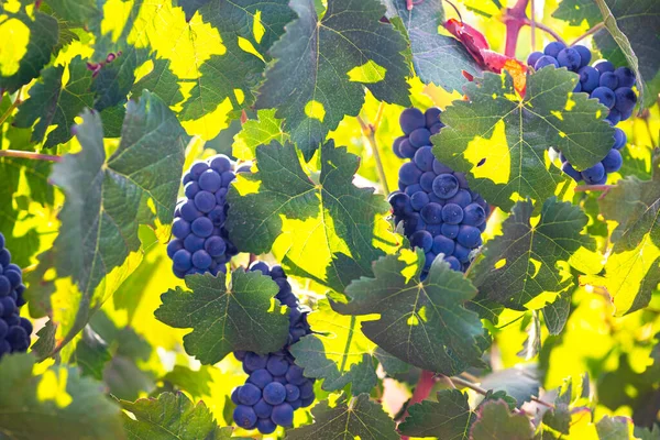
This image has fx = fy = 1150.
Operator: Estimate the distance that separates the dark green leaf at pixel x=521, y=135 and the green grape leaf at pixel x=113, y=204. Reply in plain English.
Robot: 30.1cm or so.
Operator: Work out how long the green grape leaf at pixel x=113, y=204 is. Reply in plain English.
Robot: close to 17.6cm
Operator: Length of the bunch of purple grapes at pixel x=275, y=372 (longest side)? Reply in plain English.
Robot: Around 12.6cm, longest side.
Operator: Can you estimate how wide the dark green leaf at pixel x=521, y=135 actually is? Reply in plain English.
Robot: 12.6cm or so.
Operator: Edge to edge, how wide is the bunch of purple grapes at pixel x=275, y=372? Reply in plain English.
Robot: Probably around 6.2cm.
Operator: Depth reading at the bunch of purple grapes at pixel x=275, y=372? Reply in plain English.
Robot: It's roughly 88.4cm from the lens.
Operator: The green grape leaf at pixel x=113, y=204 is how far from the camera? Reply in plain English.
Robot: Close to 76.4cm.
